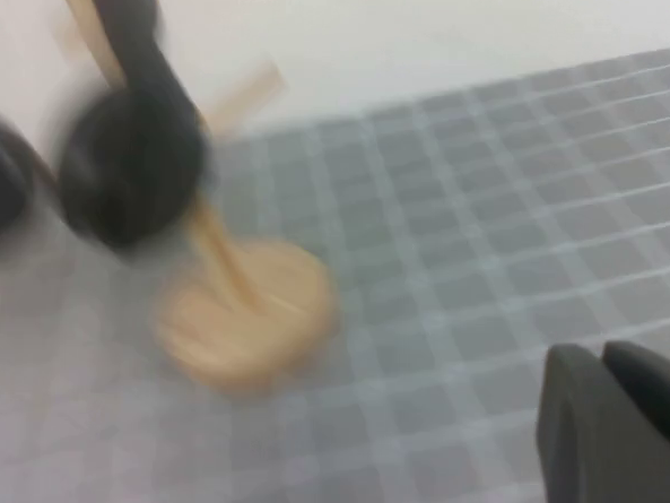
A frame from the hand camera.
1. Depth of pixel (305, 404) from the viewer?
15.5 inches
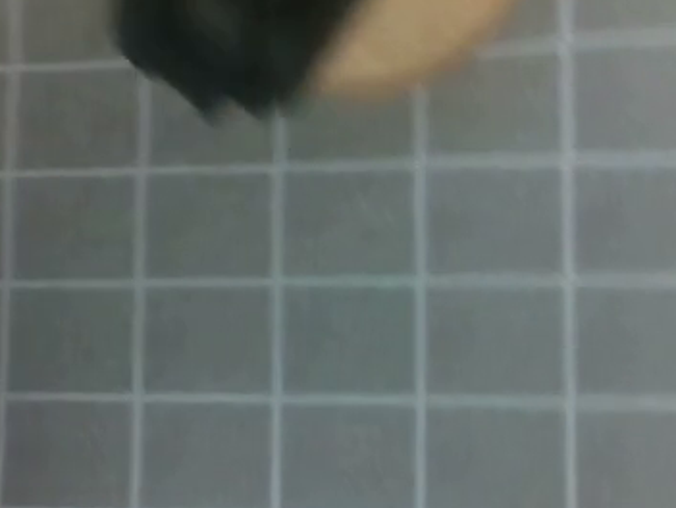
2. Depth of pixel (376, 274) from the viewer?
15.6 inches
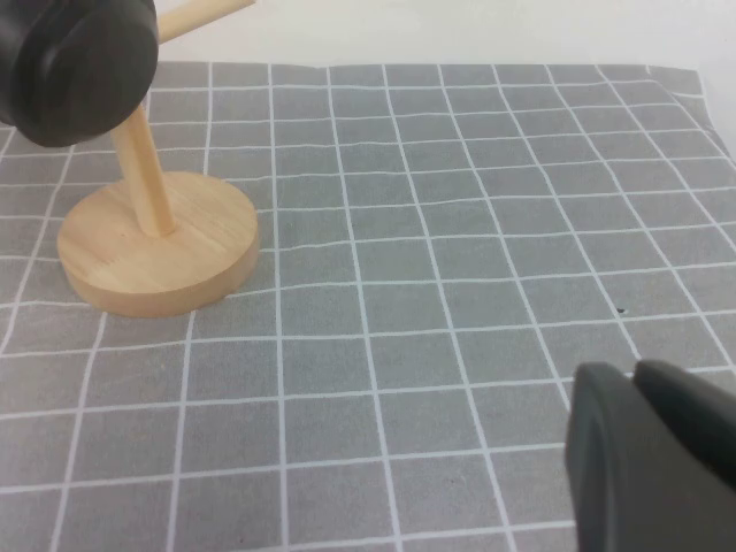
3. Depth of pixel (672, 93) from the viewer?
24.1 inches
